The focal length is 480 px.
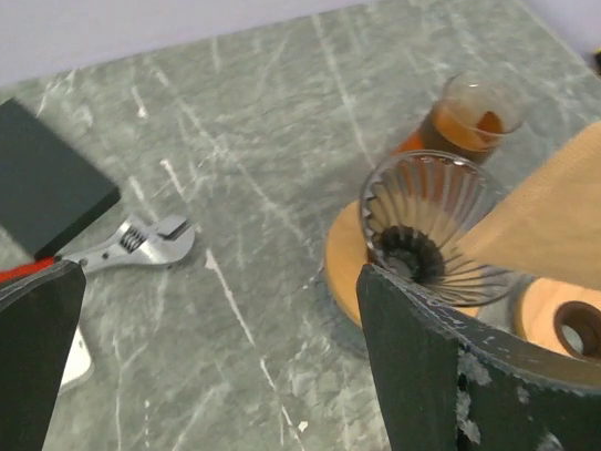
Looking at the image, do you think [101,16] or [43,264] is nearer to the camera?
[43,264]

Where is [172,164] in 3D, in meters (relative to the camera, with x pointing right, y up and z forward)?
(-0.136, 0.064, 0.490)

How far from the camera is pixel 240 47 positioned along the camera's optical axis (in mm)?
594

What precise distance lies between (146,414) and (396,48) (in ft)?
1.777

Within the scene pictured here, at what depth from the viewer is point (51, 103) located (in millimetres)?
492

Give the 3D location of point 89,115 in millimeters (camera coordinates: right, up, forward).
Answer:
(-232, 120, 496)

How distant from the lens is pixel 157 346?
1.311 feet

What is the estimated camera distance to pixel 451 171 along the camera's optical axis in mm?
349

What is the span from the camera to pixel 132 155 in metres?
0.484

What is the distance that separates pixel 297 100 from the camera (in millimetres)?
571

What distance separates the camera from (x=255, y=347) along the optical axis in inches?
16.50

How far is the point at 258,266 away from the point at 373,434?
174mm

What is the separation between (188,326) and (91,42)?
0.340 m

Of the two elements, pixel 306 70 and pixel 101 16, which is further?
pixel 306 70

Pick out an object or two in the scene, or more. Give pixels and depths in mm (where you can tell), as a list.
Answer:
- red-handled wrench (58, 262)
- dripper (428, 228): 381 mm
- amber glass (478, 112)

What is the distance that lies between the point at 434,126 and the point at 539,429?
16.24 inches

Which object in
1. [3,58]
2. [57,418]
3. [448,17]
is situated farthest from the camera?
[448,17]

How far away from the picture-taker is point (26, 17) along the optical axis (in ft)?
1.459
